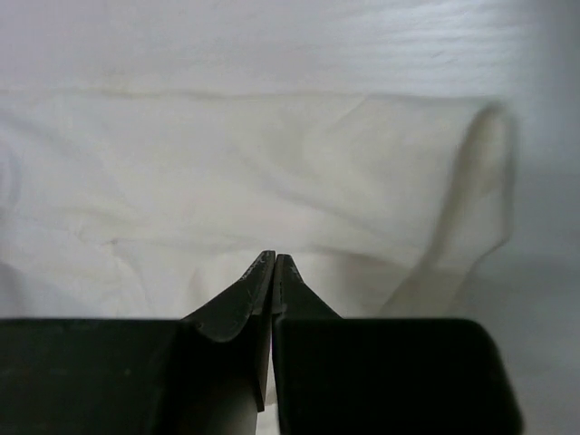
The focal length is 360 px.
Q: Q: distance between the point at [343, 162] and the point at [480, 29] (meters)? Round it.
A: 0.08 meters
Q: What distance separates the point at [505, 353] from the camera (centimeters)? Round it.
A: 17 centimeters
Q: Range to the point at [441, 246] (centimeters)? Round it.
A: 17 centimeters
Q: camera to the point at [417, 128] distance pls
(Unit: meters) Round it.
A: 0.16 meters
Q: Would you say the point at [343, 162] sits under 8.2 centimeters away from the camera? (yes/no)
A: No
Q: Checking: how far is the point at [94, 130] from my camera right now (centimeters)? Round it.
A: 30 centimeters
